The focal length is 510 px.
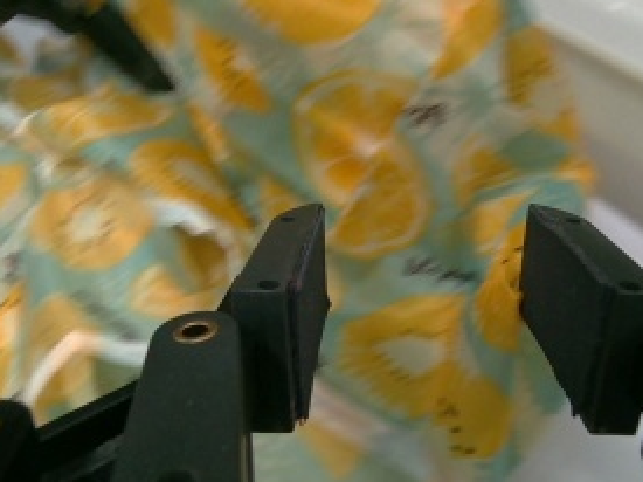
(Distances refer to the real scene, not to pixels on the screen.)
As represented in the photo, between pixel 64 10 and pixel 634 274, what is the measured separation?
17.6cm

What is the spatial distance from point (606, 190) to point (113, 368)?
8.10 inches

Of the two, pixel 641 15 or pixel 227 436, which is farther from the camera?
pixel 641 15

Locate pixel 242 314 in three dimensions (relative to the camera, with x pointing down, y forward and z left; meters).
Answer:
(0.010, 0.075, 0.011)

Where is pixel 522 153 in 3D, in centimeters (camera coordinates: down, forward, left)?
(-2.5, 14.1, -5.8)

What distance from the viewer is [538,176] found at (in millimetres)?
141

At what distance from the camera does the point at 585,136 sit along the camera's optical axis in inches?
7.36

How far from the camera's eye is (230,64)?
0.576ft

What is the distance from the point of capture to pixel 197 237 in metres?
0.180

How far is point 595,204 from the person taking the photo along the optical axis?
0.212m

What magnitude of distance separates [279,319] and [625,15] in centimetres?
28.2

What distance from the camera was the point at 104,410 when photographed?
2.77 inches

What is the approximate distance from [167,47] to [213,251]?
7.3cm

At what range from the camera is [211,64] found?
0.585ft

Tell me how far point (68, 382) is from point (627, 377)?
5.01 inches

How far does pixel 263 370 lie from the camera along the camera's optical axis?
0.252 ft

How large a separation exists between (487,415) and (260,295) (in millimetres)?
61

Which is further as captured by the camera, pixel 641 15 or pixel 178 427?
pixel 641 15

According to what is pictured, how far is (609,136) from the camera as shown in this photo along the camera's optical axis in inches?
6.99

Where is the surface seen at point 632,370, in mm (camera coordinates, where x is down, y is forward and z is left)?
(19, 70, -45)
